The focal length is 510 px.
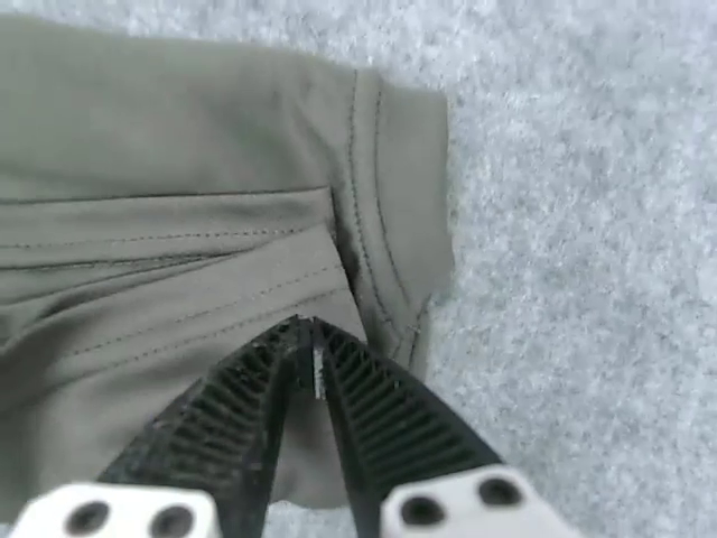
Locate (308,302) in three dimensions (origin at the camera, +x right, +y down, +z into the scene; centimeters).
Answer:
(-1.2, 1.1, 14.2)

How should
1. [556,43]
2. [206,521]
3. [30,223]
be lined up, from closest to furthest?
1. [206,521]
2. [30,223]
3. [556,43]

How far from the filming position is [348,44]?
0.498ft

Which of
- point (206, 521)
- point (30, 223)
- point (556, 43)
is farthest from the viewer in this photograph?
point (556, 43)

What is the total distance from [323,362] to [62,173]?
84mm

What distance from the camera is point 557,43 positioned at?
0.16 m

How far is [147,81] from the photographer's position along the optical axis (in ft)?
0.45

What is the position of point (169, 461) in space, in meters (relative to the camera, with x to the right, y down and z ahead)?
(-0.030, 0.032, 0.084)

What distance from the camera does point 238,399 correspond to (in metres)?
0.10

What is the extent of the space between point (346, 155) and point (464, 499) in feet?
0.32

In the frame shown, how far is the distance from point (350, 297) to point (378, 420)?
0.171ft

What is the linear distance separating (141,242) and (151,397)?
0.04 metres

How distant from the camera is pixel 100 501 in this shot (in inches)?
2.87

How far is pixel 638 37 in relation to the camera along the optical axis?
6.50 inches

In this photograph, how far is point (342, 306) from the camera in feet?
0.47

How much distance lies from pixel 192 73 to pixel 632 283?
0.15 meters

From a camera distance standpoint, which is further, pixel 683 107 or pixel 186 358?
pixel 683 107

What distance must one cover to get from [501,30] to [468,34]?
11 mm

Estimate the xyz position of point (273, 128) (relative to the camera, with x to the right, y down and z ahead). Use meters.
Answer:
(-0.022, -0.037, 0.142)

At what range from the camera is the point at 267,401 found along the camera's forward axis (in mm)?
101

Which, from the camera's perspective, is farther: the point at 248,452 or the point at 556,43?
the point at 556,43

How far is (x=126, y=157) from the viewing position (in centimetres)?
13.5

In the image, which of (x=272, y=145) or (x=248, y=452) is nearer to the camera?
(x=248, y=452)
